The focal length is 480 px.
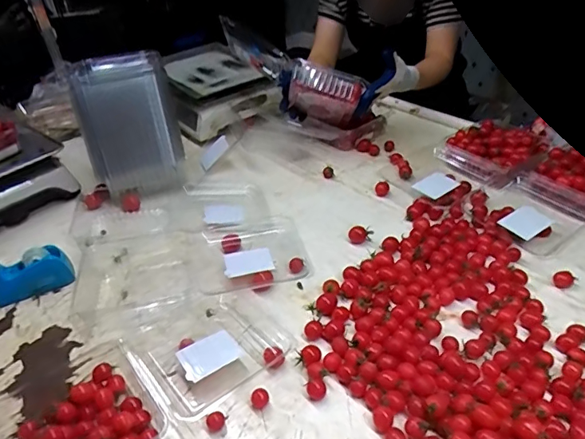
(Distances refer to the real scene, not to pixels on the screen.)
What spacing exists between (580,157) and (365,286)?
19.17 inches

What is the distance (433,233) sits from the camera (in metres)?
0.796

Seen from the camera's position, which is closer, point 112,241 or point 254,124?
point 112,241

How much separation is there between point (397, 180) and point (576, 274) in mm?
346

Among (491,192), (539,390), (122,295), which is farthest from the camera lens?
(491,192)

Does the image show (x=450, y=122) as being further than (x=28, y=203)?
Yes

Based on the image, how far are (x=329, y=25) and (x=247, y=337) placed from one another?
863mm

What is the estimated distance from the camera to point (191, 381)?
1.980 feet

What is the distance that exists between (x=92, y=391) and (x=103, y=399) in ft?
0.053

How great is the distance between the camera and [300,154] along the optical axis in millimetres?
1040

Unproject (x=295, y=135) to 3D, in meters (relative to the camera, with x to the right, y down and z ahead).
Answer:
(0.007, -0.195, 1.113)

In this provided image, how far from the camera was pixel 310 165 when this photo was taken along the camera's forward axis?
999 mm

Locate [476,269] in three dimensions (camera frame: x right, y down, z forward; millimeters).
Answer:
(279, 76, 731)

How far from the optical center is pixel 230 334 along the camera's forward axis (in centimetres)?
67.2

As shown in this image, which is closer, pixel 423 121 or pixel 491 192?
pixel 491 192

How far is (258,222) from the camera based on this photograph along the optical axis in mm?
827

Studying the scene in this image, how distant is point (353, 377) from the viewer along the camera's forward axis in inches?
23.43

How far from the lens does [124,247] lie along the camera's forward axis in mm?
826

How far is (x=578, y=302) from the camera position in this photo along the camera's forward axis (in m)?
0.697

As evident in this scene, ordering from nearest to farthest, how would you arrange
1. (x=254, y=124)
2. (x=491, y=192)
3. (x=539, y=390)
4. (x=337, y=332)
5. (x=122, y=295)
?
(x=539, y=390), (x=337, y=332), (x=122, y=295), (x=491, y=192), (x=254, y=124)

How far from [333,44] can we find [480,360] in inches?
35.29

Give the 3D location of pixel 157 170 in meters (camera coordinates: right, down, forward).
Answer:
(-0.260, -0.095, 0.927)

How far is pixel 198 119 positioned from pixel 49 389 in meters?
0.604
